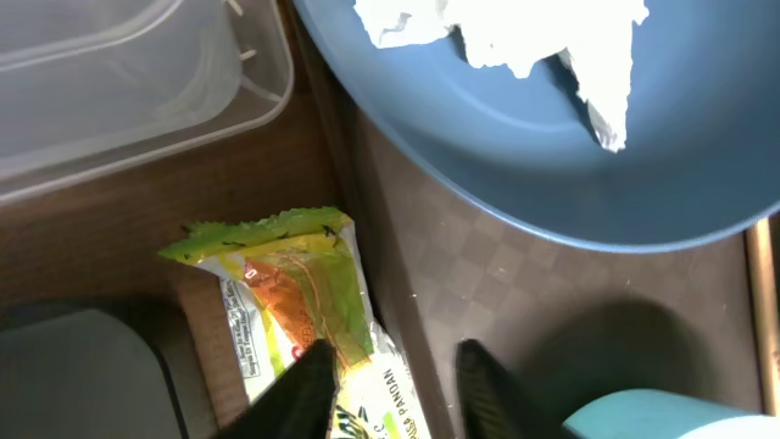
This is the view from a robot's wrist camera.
Operator: If the white tissue at (518, 31) had to be moved to sit on the centre marker, should it go left or right? Return JSON.
Robot: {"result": "left"}
Operator: Gripper yanks the white tissue at (518, 31) sideways, camera view: which way does it go, right or left? Return JSON.
Robot: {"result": "left"}
